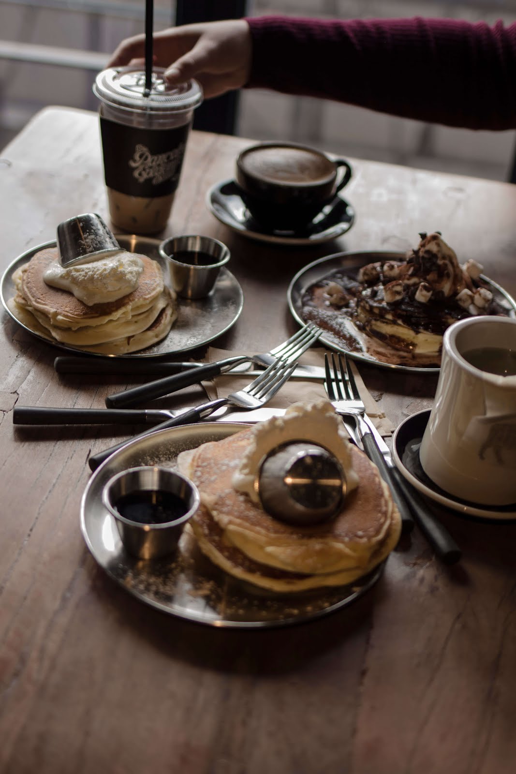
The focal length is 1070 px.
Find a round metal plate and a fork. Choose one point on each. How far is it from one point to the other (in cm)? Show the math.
Round metal plate: pixel (189, 566), depth ~ 68.2 cm
Fork: pixel (214, 369), depth ~ 84.9 cm
Gap across the image ~ 12.8 cm
Depth gap = 84.9 - 68.2 = 16.7 cm
Total distance = sqrt(gap across the image**2 + depth gap**2) = sqrt(12.8**2 + 16.7**2) = 21.0 cm
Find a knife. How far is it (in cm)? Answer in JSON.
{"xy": [121, 415], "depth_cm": 79.7}
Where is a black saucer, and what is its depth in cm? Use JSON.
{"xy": [254, 230], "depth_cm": 107.5}
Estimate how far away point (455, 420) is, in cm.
72.5
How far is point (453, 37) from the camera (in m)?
1.217
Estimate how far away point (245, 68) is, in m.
1.227
